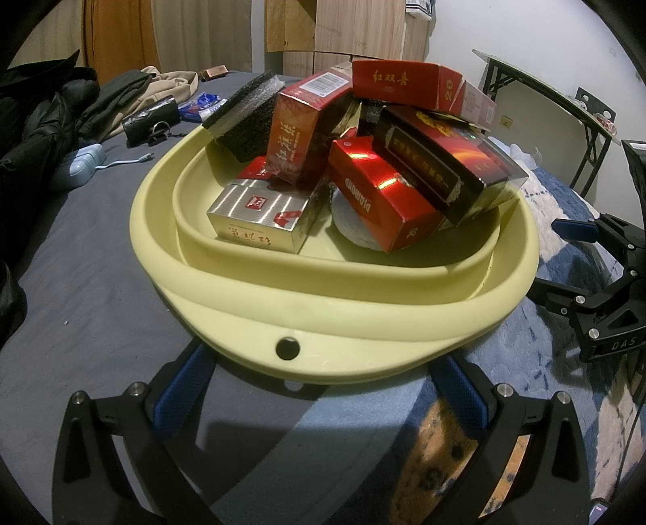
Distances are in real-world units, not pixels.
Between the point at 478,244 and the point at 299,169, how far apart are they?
0.334 feet

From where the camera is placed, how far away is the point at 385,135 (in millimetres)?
92

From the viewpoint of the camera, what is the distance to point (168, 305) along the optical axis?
11.6 centimetres

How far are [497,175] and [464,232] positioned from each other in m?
0.058

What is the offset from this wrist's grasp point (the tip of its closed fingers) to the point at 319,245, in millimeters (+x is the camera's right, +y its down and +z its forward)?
(-1, -46, 10)

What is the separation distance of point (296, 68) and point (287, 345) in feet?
7.585

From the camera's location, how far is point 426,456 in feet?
0.242

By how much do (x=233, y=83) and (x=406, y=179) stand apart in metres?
0.480

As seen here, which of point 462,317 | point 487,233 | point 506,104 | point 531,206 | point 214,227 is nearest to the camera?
point 462,317

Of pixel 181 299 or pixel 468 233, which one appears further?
pixel 468 233

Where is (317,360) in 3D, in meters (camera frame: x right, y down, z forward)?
(-0.001, 0.028, 0.070)

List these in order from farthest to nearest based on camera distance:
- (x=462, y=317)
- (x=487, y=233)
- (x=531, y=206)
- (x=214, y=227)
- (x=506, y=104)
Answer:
1. (x=506, y=104)
2. (x=531, y=206)
3. (x=214, y=227)
4. (x=487, y=233)
5. (x=462, y=317)

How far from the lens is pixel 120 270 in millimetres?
127

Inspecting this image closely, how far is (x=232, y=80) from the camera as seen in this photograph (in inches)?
15.37

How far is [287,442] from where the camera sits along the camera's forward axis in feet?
0.262

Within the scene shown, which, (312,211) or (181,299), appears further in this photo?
(312,211)

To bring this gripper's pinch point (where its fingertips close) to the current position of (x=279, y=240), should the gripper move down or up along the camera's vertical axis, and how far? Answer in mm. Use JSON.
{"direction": "up", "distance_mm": 48}

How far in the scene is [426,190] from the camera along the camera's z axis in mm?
88

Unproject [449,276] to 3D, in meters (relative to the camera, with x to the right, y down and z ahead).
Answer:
(0.054, 0.004, 0.095)

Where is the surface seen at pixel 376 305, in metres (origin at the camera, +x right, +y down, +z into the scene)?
(0.017, 0.013, 0.077)

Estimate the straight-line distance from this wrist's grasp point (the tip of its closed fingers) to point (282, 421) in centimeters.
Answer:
5.5

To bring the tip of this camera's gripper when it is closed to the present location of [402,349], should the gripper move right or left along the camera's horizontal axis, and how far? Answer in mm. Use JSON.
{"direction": "right", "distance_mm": 26}

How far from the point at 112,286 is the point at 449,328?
0.609 ft

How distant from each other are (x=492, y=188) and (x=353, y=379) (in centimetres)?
8.1

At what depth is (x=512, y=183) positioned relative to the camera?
85mm

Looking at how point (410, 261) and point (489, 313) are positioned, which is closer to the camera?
point (489, 313)

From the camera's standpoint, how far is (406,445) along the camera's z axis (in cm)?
7.8
